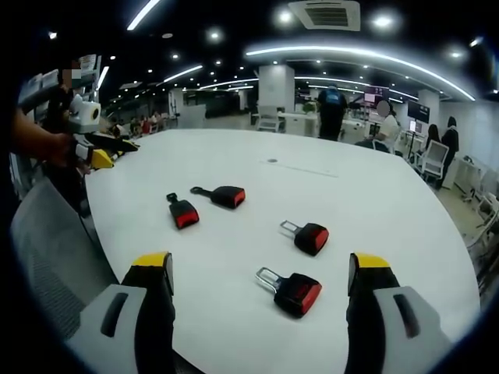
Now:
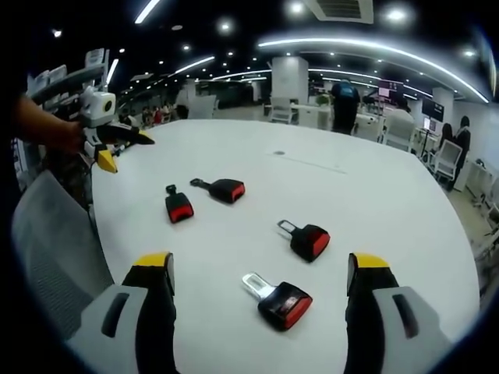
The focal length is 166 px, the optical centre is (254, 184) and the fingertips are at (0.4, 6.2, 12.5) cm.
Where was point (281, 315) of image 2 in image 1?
[297, 301]
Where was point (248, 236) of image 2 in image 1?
[253, 237]
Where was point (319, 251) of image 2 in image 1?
[320, 245]
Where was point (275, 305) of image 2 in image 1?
[290, 293]
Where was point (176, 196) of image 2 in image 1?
[179, 204]
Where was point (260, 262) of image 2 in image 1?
[267, 259]
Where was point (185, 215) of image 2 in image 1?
[191, 221]
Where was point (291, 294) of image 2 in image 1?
[303, 283]
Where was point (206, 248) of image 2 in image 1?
[215, 250]
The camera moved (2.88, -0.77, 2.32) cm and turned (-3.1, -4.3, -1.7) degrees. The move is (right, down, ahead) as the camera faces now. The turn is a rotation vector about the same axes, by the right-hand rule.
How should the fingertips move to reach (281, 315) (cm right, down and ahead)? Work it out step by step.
In image 1: (297, 301)
Lens distortion: too large to triangulate
Depth by eye ~ 13.2 cm
Right of the camera ~ 2.8 cm
Down from the camera ~ 13.7 cm
From the fingertips = (right, down, depth) - fingertips = (2.8, 13.7, 13.2) - (0.4, 6.2, 12.5) = (2.4, 7.5, 0.7) cm
Would the fingertips close on that exact spot? no
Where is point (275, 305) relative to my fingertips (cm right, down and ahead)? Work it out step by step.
In image 1: (290, 293)
Lens distortion: too large to triangulate
Depth by eye ~ 14.4 cm
Right of the camera ~ 2.3 cm
Down from the camera ~ 13.1 cm
From the fingertips = (right, down, depth) - fingertips = (2.3, 13.1, 14.4) - (0.4, 6.2, 12.5) = (1.9, 6.9, 1.9) cm
Would the fingertips close on that exact spot? no
